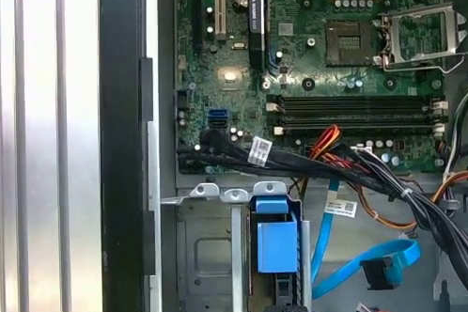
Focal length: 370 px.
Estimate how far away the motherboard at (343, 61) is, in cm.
33.1
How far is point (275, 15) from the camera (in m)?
0.340
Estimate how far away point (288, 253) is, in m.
0.196
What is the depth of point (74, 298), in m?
0.349
